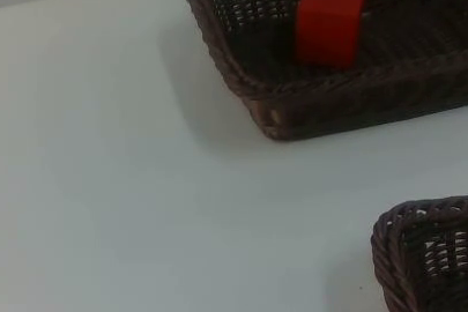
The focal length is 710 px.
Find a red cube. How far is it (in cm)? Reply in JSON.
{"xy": [329, 5], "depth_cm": 57.3}
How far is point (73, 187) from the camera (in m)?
0.554
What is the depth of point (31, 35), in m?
0.689
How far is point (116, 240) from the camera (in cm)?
51.8
